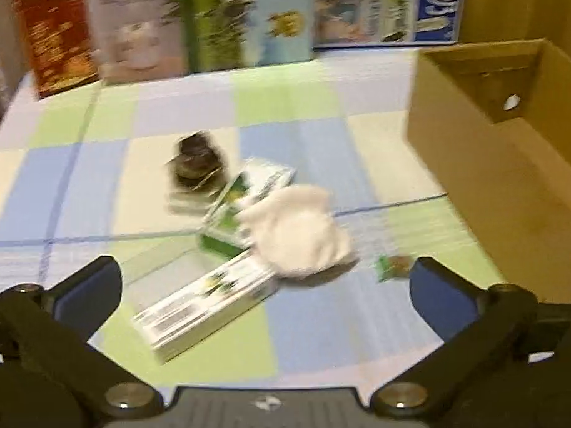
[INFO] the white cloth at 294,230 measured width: 7.6 cm
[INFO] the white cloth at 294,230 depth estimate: 40.7 cm
